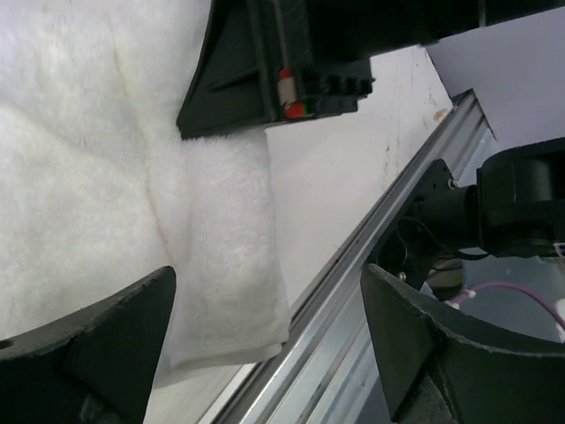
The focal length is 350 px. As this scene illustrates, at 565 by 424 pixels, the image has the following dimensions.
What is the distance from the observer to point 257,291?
17.1cm

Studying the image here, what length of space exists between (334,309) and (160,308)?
0.614 ft

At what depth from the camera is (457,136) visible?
1.586 feet

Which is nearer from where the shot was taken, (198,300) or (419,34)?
(419,34)

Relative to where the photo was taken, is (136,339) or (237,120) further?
(237,120)

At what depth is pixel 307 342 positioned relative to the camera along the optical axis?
0.875ft

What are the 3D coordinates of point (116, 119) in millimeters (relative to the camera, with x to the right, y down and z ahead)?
(-103, -57, 206)

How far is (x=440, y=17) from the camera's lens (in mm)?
120

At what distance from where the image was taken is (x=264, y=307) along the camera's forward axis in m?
0.17

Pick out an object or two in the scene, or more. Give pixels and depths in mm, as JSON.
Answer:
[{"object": "aluminium rail", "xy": [353, 291], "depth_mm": 306}]

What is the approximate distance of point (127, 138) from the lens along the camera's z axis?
0.21 meters

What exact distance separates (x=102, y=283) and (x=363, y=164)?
0.26 meters

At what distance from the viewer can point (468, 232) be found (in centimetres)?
31.7

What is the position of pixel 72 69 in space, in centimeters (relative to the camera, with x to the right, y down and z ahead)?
(-12.2, -8.3, 19.3)

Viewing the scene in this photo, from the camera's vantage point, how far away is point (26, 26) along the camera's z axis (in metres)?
0.19

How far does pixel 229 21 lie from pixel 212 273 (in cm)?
12.0
